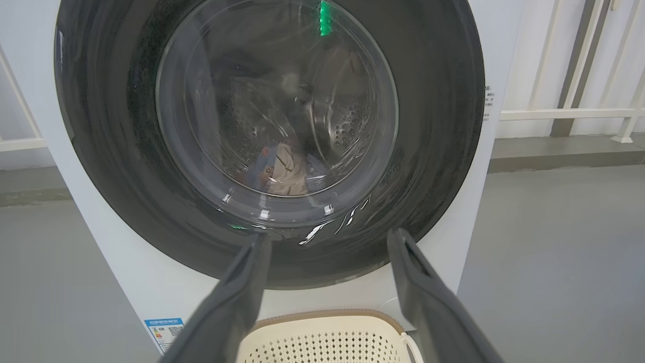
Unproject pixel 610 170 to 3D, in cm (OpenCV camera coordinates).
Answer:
(119.3, -4.8, 111.9)

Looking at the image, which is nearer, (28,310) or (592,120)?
(28,310)

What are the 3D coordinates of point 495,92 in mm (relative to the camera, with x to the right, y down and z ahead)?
(215, -111, 354)

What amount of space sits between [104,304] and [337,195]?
2.306 feet

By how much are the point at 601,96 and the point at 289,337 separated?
1584mm

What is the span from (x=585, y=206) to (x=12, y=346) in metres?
1.623

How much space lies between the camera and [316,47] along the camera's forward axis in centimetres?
33.7

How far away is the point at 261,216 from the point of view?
43.4 centimetres

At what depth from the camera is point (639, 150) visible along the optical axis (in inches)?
44.24

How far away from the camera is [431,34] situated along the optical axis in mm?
290

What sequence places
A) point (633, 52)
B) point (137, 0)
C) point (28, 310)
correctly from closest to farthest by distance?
1. point (137, 0)
2. point (28, 310)
3. point (633, 52)

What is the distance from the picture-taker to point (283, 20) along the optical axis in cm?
31.5

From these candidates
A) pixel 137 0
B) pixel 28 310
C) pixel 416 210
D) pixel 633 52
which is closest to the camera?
pixel 137 0

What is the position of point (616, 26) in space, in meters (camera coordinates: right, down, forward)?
(1.177, -0.623, 1.064)

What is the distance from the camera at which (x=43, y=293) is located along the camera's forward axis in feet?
2.545

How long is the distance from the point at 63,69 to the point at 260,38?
192mm

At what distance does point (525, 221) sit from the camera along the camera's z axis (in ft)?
2.870

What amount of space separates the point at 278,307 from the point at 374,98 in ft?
1.257

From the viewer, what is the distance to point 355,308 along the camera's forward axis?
52.8 centimetres

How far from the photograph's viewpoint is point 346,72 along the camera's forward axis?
35.2 centimetres

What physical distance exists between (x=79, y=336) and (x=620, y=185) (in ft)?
5.687

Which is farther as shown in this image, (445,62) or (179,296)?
(179,296)

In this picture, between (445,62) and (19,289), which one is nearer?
(445,62)
